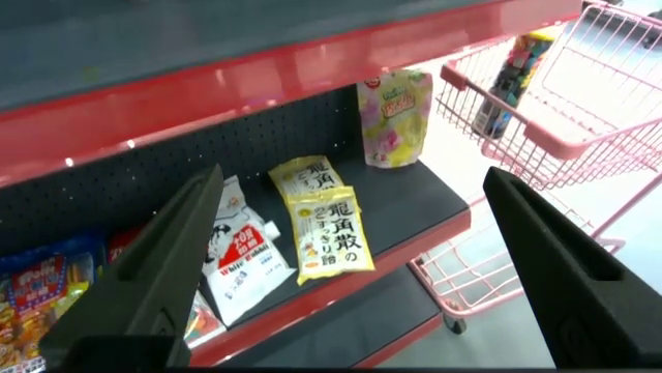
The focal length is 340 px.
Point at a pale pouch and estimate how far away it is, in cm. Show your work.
Position in the image: (395, 116)
Opposite edges: (361, 122), (428, 115)
Size in pixels = sqrt((428 - 361)**2 + (122 - 115)**2) = 67 px
Actual size ~ 14.8 cm
Depth = focal length * actual size / size in pixels = 340 * 14.8 / 67 = 75.1 cm
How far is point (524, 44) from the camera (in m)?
0.557
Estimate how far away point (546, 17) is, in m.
0.363
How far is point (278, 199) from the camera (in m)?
0.682
